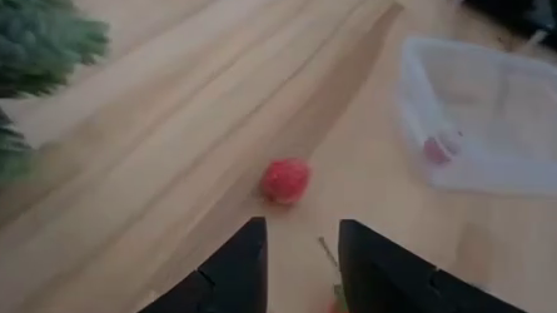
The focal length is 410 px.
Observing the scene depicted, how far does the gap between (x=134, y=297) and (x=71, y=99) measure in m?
0.129

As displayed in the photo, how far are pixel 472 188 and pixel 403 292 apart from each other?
26.9cm

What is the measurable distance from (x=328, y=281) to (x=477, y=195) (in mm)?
153

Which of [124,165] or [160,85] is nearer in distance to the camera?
[124,165]

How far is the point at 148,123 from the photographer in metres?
0.247

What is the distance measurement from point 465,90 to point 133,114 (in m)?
0.311

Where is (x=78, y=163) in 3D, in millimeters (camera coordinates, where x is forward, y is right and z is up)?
(213, -107, -4)

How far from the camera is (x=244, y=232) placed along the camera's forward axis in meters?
0.096

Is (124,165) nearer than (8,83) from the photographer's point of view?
No

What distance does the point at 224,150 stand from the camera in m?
0.252

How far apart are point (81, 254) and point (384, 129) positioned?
0.230 metres

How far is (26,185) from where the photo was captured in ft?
0.643

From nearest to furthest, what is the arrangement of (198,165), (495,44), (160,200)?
(160,200) → (198,165) → (495,44)

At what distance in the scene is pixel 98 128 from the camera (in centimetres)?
23.2

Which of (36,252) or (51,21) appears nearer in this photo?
(51,21)

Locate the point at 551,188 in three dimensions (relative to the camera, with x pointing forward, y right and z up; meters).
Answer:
(0.322, 0.215, -0.025)

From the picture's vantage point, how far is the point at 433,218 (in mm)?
272

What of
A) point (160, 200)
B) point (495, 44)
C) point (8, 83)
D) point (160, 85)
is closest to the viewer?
point (8, 83)

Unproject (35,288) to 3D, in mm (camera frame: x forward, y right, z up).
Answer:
(168, -105, -57)

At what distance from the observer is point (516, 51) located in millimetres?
502

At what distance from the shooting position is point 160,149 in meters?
0.237

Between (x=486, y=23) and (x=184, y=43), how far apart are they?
413 mm

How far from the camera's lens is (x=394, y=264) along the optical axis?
2.99 inches
